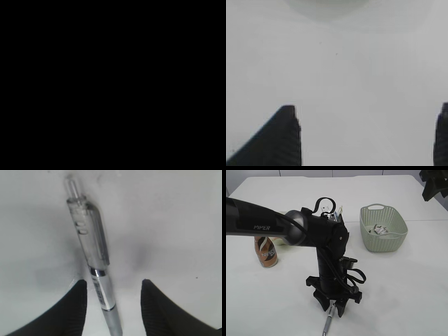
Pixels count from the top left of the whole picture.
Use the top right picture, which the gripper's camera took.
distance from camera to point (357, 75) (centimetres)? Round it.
Roughly 39 cm from the viewpoint.

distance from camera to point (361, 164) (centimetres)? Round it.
Roughly 39 cm from the viewpoint.

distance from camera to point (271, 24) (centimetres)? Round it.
Roughly 39 cm from the viewpoint.

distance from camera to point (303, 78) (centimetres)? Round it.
Roughly 39 cm from the viewpoint.

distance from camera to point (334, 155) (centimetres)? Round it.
Roughly 39 cm from the viewpoint.

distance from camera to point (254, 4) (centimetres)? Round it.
Roughly 39 cm from the viewpoint.

